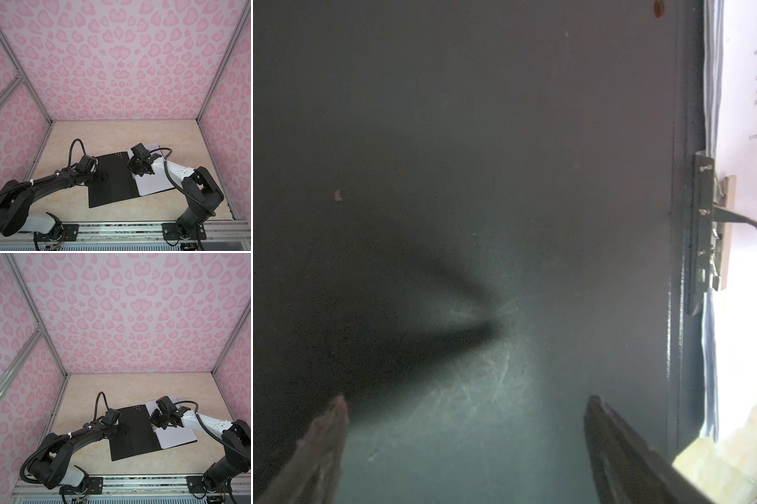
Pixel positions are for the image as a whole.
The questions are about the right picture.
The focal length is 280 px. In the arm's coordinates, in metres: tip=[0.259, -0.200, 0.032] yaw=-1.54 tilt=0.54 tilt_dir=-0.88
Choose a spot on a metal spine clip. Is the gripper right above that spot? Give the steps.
Metal spine clip: pixel (703, 231)
Going straight down, the gripper lands at: (438, 382)
Error right in the picture ~ 0.172 m
Error up in the picture ~ 0.050 m
Picture right, in the arm's axes = (cos(yaw), sin(yaw)) = (cos(-1.54), sin(-1.54)) = (0.031, -1.000)
Picture up, in the arm's axes = (-sin(yaw), cos(yaw)) = (1.000, 0.031)
Move = error right * picture right + error up * picture up = 0.172 * (0.031, -1.000) + 0.050 * (1.000, 0.031) = (0.055, -0.170) m
New position = tip + move = (0.259, -0.200) + (0.055, -0.170) = (0.314, -0.370) m
Distance to move = sqrt(0.055**2 + (-0.170)**2) = 0.179 m
Lined up (within 0.02 m)? 0.179 >= 0.02, so no
